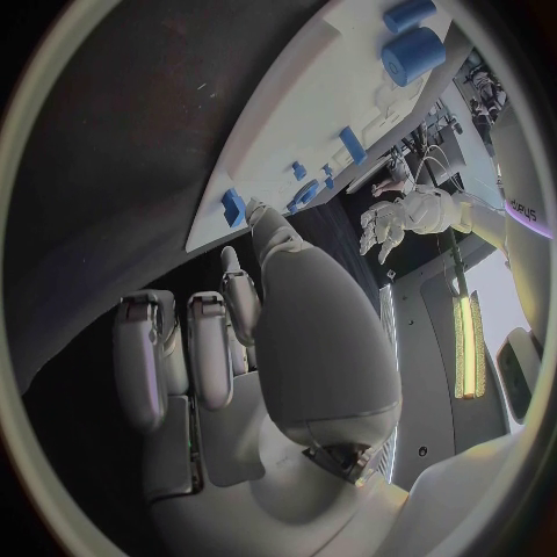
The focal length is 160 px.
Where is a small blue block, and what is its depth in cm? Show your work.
Pixel: (234, 208)
Endpoints: (224, 212), (244, 202)
Size in pixels = √((244 - 224)² + (212 - 202)²) = 22 px
True size ≈ 2.1 cm
Depth = focal length · true size / size in pixels = 160 · 2.1 / 22 = 15.3 cm
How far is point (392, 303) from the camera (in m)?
2.166
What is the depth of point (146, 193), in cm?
8.0
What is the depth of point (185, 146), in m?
0.076
